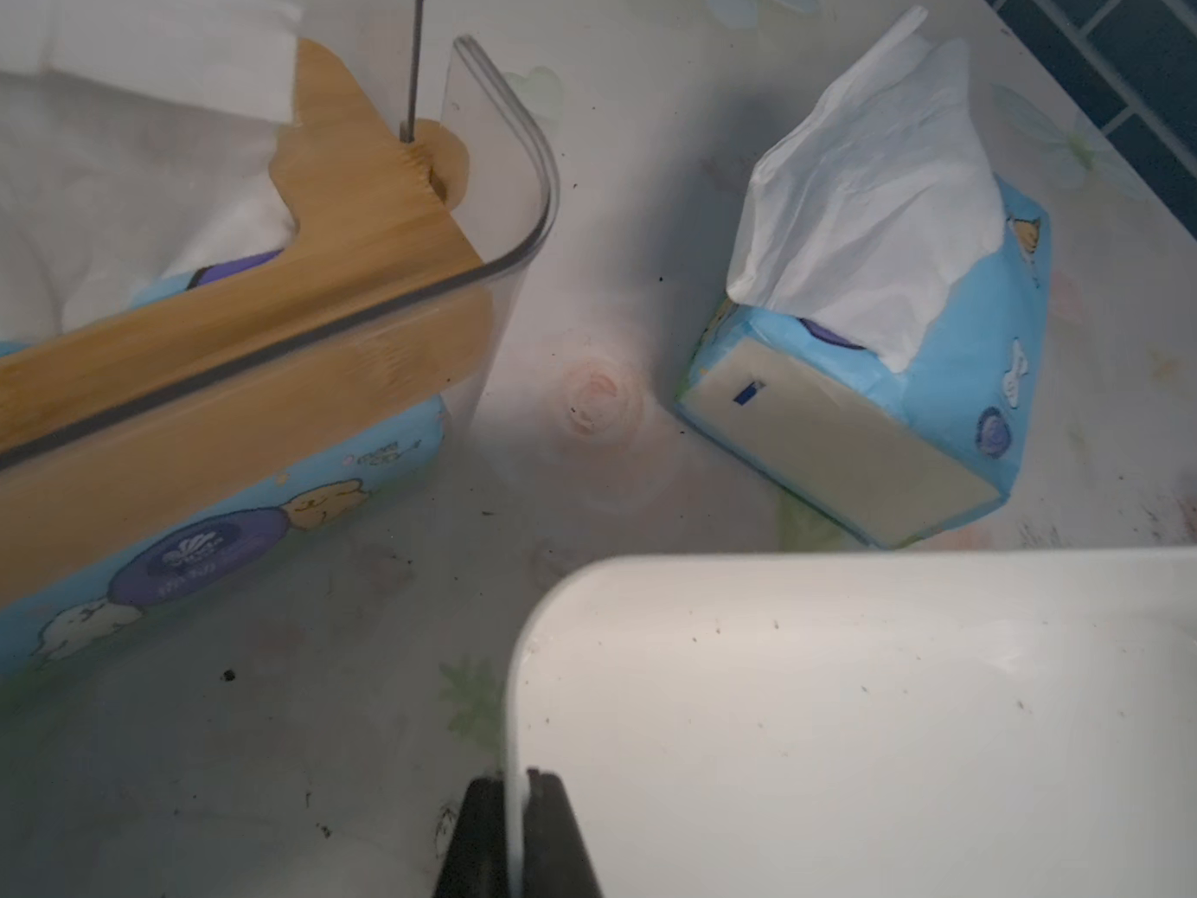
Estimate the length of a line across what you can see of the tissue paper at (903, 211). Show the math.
Real size ≈ 6.9 cm
Opposite edges: (794, 129), (973, 264)
Size in the image = √((973 − 794)² + (264 − 129)²) = 224 px
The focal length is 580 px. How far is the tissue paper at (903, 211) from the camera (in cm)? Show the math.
Distance from the camera = focal length × real size ÷ size in the image = 580 × 6.9 ÷ 224 = 17.9 cm
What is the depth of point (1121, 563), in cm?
15.1
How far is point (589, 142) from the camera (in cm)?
27.5
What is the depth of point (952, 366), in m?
0.175
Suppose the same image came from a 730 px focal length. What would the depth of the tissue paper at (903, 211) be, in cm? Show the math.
Distance from the camera = focal length × real size ÷ size in the image = 730 × 6.9 ÷ 224 = 22.5 cm
